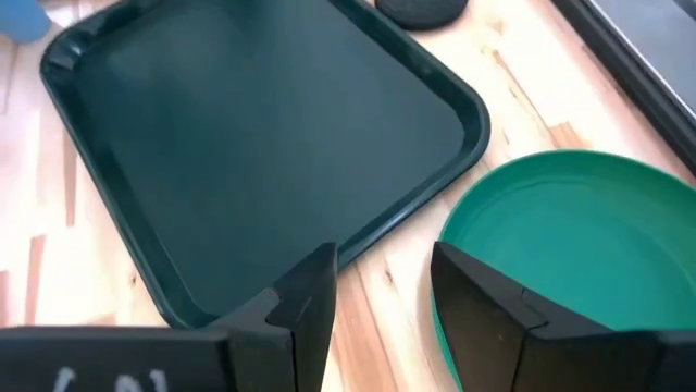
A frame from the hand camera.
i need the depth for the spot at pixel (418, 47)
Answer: From the lens, the spot at pixel (418, 47) is about 398 millimetres away.
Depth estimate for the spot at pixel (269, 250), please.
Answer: The distance from the camera to the spot at pixel (269, 250) comes out to 335 millimetres.
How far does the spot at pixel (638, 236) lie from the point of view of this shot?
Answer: The range from the camera to the spot at pixel (638, 236) is 317 millimetres.
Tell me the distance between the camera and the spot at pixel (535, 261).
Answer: In this image, the depth of the spot at pixel (535, 261) is roughly 317 millimetres.
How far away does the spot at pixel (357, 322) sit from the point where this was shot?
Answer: The distance from the camera to the spot at pixel (357, 322) is 308 millimetres.
